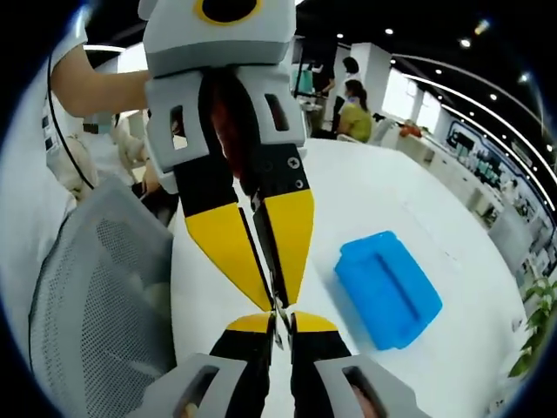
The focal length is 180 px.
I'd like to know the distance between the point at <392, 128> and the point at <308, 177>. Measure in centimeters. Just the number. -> 295
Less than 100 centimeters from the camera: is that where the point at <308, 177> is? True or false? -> True
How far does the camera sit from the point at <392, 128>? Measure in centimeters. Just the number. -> 235
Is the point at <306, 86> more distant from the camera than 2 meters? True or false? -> False
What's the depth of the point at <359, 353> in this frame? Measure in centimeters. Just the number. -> 18
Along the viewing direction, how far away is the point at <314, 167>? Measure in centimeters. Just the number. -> 53
